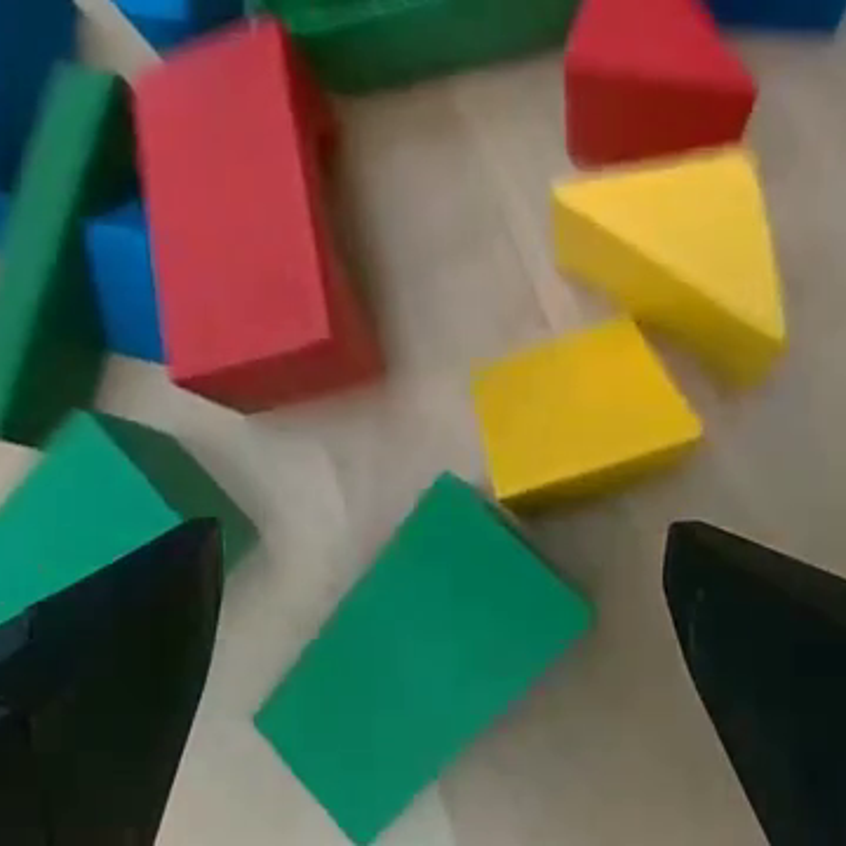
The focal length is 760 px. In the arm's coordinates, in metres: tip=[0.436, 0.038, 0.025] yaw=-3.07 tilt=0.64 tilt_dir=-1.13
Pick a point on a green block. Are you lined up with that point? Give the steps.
Green block: pixel (424, 647)
Spot straight below the gripper: (459, 565)
Error right in the picture ≈ -0.006 m
Error up in the picture ≈ -0.012 m
Picture right, in the arm's axes = (cos(yaw), sin(yaw)) = (cos(-3.07), sin(-3.07)) = (-0.997, -0.072)
Picture up, in the arm's axes = (-sin(yaw), cos(yaw)) = (0.072, -0.997)
Move = error right * picture right + error up * picture up = -0.006 * (-0.997, -0.072) + (-0.012) * (0.072, -0.997) = (0.005, 0.012) m
Target = tip + move = (0.436, 0.038) + (0.005, 0.012) = (0.441, 0.050) m
Distance to move = sqrt(0.005^2 + 0.012^2) = 0.013 m
Lined up (within 0.02 m)? 0.013 < 0.02, so yes
